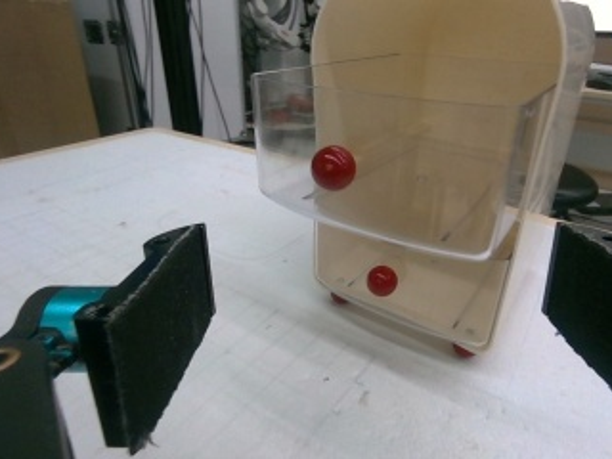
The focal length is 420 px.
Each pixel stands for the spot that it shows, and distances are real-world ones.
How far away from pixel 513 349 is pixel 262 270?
189 mm

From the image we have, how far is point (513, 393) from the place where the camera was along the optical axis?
219 millimetres

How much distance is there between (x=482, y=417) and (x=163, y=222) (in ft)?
1.08

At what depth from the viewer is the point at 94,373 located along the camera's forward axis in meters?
0.07

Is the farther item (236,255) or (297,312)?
(236,255)

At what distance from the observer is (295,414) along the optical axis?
21.4cm

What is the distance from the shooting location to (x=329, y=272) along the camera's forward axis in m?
0.27

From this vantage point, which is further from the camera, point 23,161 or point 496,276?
point 23,161

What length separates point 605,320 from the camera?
77mm

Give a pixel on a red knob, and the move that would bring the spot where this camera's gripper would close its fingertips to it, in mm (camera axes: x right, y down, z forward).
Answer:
(333, 167), offset (-6, -30, 46)

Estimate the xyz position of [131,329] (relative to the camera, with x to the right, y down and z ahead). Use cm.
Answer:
(-2.8, 1.6, 6.8)

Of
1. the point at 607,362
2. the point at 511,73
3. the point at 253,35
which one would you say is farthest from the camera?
the point at 253,35

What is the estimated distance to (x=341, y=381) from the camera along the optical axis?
0.762 feet

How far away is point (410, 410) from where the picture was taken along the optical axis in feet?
0.70

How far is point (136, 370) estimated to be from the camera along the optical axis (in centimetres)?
7.0

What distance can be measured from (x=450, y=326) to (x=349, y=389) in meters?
0.07

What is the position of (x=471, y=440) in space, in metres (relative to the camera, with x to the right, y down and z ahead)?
(0.080, 0.102, 0.195)

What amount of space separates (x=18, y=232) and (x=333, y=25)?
0.35 metres
